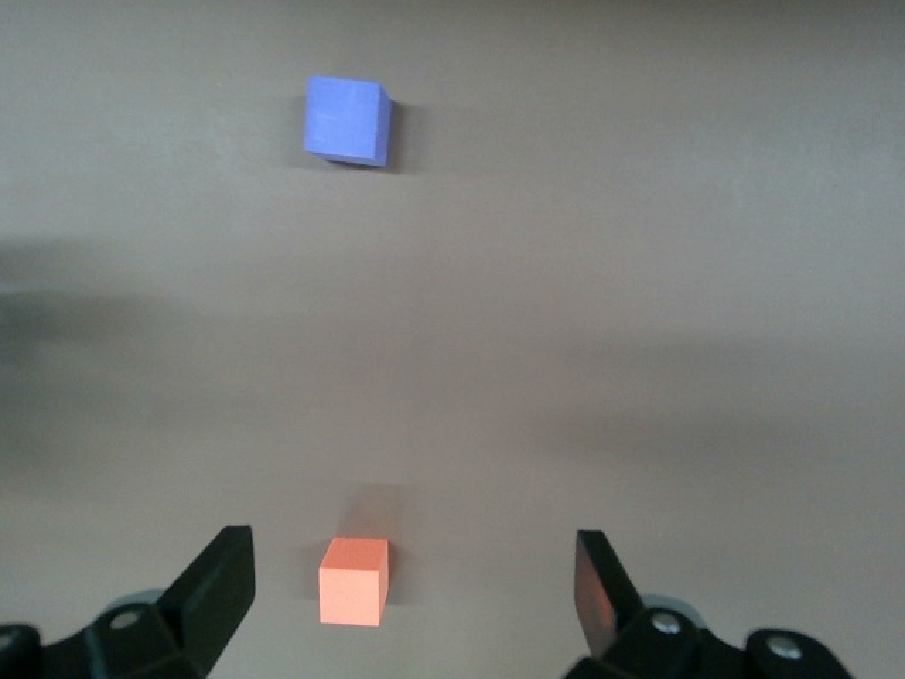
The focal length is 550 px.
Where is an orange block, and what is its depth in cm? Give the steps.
Position in the image: (352, 580)
Edge pixels: (354, 538), (354, 625)
Span in the image = 625 - 538 = 87 px
Actual span ≈ 8.6 cm
Depth = focal length · actual span / span in the image = 550 · 8.6 / 87 = 54.4 cm
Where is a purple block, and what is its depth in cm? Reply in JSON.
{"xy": [344, 118], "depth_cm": 45.2}
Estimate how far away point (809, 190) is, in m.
0.509
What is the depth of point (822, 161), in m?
0.504
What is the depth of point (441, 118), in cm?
50.5
